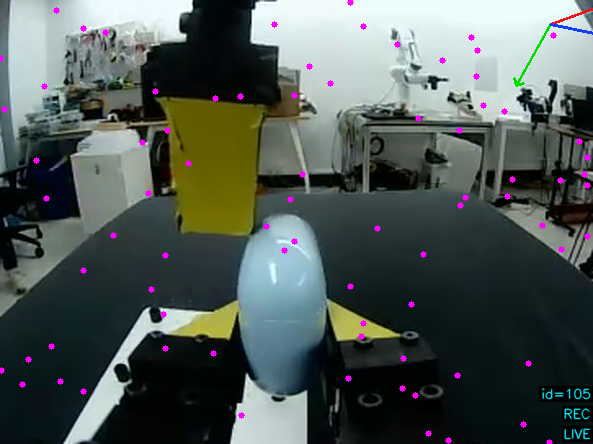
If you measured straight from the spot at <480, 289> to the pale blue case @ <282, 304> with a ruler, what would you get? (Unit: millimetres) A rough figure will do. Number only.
334

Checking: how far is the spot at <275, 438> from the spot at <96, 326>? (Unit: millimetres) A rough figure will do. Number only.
213

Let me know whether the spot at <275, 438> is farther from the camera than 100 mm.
yes

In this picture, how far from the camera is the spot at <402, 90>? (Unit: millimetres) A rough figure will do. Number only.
2495

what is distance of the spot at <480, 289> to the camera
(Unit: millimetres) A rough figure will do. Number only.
344

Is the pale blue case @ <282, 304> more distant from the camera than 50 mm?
yes

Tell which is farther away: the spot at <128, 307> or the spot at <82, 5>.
spot at <82, 5>

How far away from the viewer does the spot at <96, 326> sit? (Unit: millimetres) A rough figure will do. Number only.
294

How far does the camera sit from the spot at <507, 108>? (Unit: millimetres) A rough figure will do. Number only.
2806

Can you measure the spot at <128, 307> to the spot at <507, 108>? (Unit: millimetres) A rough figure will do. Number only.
3549

